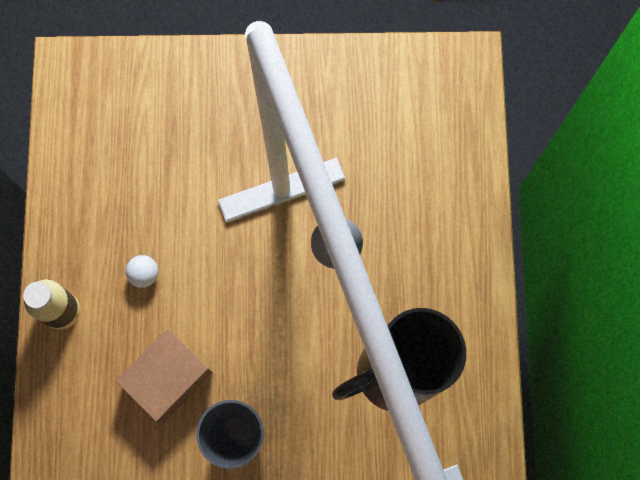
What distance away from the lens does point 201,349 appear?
4.093 ft

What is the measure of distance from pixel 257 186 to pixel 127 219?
0.17 m

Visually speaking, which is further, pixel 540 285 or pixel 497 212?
pixel 540 285

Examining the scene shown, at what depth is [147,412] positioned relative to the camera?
1.18m

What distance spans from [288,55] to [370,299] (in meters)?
0.64

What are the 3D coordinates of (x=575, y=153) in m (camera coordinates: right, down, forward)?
(0.411, -0.139, 1.638)

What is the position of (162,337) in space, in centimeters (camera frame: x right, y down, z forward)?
(-18.6, 11.5, 120.0)

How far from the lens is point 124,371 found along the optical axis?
3.908 feet

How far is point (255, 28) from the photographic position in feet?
2.75

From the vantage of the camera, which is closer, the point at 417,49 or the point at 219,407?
the point at 219,407

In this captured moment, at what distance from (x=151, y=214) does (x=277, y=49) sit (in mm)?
509

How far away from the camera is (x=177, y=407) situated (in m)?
1.22

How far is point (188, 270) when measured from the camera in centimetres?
127.0

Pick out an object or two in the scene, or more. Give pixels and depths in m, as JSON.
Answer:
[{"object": "ball", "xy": [141, 271], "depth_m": 1.230}, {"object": "mug", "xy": [420, 355], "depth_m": 0.897}]

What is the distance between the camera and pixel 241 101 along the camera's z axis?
1.32 m

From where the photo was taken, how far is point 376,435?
1223 mm

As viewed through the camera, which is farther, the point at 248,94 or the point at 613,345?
the point at 613,345

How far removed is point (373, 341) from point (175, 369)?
18.83 inches
